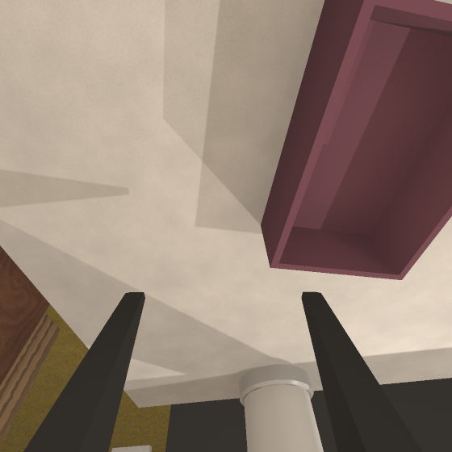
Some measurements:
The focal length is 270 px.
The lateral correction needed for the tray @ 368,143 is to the right.
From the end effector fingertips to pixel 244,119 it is 9.8 centimeters.
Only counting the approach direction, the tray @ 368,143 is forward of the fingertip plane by 8.3 centimeters.
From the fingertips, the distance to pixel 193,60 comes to 11.4 centimeters.
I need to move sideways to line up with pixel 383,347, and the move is 17.8 centimeters to the right.
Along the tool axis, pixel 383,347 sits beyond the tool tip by 9.2 centimeters.
